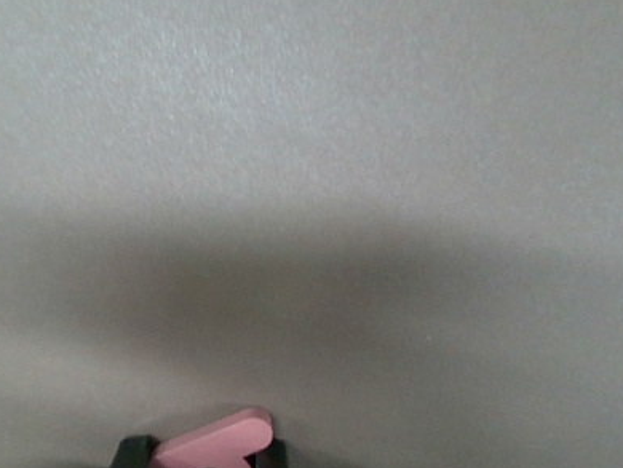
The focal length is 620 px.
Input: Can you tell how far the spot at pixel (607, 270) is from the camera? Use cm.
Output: 16.2 cm
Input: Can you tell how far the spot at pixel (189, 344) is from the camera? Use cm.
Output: 15.3 cm
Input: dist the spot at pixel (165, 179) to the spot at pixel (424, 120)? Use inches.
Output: 2.5 in
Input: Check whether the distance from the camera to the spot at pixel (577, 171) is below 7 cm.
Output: No
